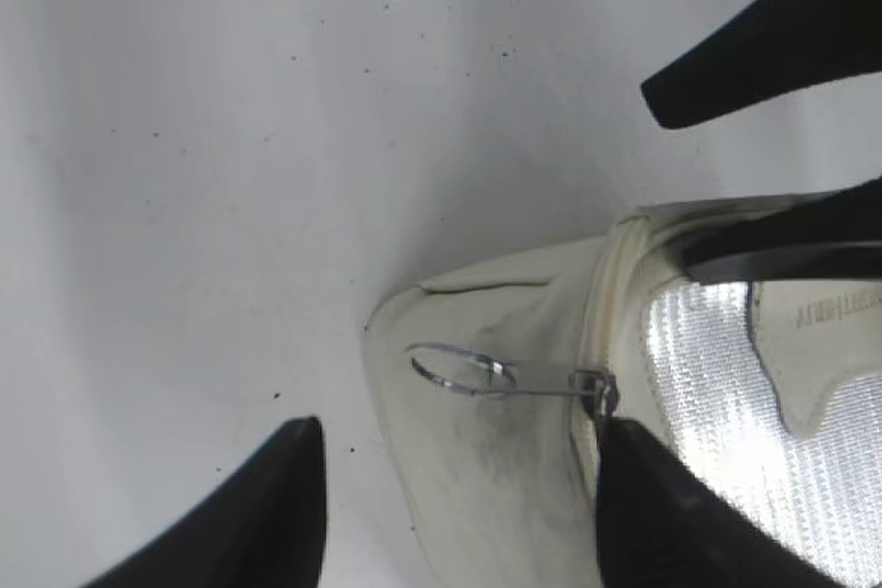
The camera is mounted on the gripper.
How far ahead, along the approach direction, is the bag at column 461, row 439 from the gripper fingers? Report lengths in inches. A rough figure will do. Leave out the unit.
4
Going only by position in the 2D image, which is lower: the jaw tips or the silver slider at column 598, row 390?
the jaw tips
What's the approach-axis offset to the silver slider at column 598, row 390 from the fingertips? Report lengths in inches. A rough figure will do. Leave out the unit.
2
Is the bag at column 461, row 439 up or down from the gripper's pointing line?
down
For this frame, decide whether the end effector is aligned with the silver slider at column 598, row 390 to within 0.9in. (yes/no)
no
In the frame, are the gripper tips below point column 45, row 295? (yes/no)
yes
